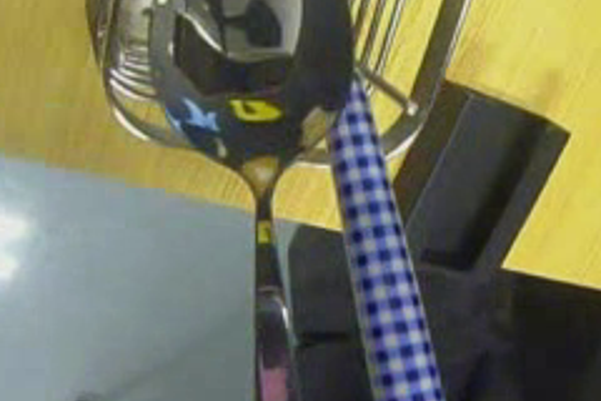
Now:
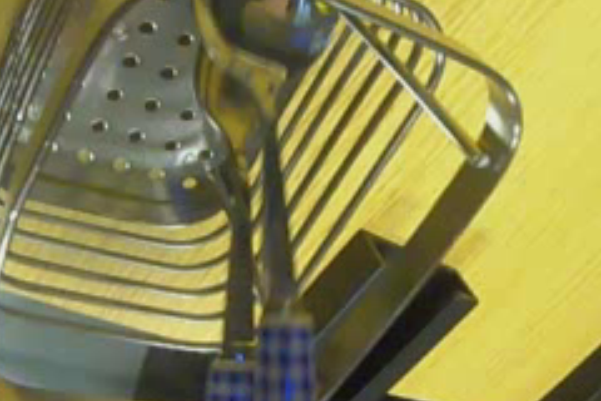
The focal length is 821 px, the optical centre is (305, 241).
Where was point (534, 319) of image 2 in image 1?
out of view
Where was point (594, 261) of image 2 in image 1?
out of view
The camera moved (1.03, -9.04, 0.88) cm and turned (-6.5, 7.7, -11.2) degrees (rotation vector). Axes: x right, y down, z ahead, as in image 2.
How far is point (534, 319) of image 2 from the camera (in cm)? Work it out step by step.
Same point in image 1: out of view, so can't triangulate
Depth: about 36.7 cm
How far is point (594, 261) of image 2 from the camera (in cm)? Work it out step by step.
Same point in image 1: out of view, so can't triangulate
Depth: about 35.0 cm
